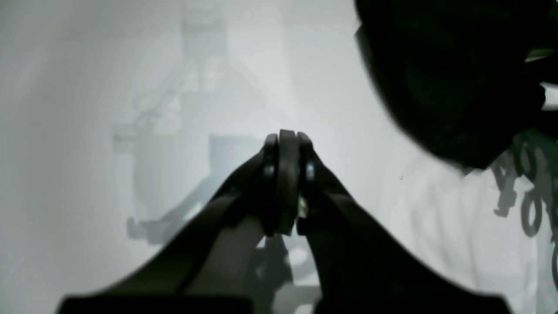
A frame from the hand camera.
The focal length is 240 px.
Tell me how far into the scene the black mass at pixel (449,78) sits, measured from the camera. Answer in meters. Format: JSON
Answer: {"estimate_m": 0.214}
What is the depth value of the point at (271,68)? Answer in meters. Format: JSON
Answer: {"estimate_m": 0.212}
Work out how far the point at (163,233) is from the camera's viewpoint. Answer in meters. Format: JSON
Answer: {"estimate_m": 0.188}
